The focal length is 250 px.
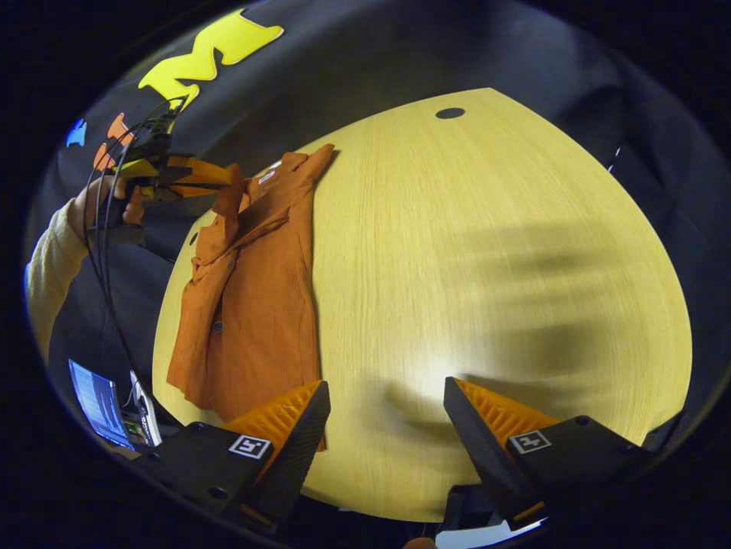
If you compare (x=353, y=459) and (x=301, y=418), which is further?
(x=353, y=459)

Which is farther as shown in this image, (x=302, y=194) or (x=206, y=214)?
(x=206, y=214)

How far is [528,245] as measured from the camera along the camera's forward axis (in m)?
0.170

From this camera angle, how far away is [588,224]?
143mm

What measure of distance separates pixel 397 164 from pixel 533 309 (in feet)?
0.897

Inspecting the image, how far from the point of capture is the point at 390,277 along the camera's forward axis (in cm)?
22.7

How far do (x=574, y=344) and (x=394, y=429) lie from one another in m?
0.155

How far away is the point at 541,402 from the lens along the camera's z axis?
0.370 ft

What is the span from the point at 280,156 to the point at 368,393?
2.215ft

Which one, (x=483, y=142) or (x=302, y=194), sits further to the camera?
(x=302, y=194)

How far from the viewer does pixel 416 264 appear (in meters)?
0.218

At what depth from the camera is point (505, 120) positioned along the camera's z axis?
253 millimetres

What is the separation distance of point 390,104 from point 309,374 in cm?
60.2

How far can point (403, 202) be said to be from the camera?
265mm

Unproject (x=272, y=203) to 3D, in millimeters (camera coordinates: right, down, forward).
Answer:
(-171, -147, 410)

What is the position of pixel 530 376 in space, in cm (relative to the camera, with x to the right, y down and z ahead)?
(11.2, 7.9, 12.6)

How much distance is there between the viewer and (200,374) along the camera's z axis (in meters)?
0.309
